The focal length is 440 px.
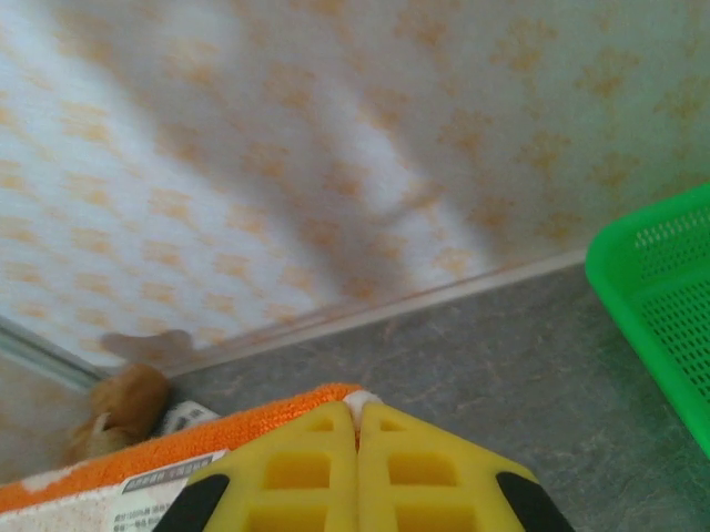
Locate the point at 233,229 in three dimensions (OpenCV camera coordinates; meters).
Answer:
(-0.164, -0.042, 0.565)

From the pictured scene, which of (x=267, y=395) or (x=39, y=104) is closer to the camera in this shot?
(x=39, y=104)

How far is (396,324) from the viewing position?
0.63m

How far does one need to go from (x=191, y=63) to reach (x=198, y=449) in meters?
0.40

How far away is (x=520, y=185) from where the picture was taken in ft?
1.69

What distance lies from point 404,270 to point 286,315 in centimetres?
21.0

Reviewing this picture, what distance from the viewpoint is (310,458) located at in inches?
2.80

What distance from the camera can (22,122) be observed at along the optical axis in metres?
0.45

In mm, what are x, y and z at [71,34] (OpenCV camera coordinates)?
(-262, -207, 390)

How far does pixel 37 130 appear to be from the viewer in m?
0.46

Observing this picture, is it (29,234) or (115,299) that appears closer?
(29,234)

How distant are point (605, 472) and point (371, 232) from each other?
0.36m

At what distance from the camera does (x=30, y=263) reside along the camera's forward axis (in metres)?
0.61

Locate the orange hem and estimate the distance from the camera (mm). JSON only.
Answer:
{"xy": [166, 449], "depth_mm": 116}

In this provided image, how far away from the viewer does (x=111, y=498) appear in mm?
112

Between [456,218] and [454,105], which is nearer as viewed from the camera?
[454,105]

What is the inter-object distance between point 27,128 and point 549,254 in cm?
64.2

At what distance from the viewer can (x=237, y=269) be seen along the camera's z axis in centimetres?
62.2
